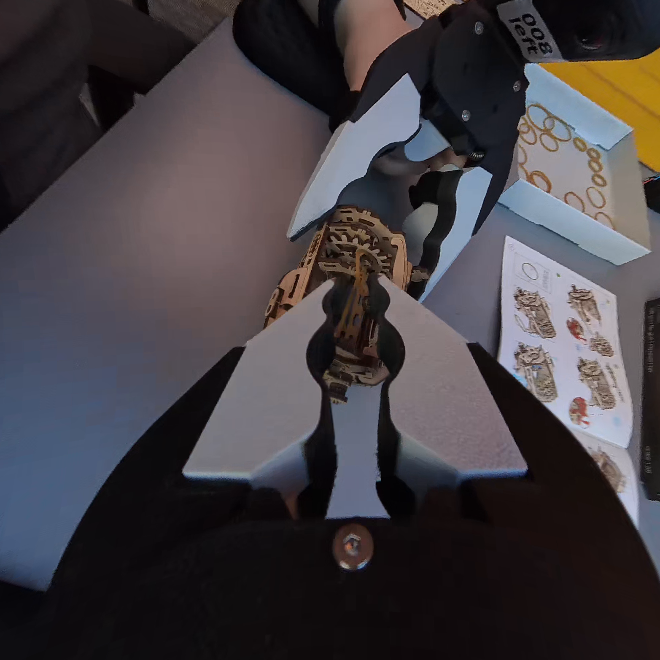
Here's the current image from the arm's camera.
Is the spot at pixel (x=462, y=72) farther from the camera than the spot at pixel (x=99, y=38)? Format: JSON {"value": false}
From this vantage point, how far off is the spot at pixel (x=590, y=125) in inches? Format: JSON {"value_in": 14.8}
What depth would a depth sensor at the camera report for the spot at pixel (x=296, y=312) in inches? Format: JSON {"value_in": 4.4}
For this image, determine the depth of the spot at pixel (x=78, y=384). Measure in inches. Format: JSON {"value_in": 7.3}
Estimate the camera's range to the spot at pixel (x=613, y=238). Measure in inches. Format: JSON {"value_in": 12.0}
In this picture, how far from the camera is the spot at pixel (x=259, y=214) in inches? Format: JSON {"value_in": 9.3}
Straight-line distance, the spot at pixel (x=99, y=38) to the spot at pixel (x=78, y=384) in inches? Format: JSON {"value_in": 15.2}
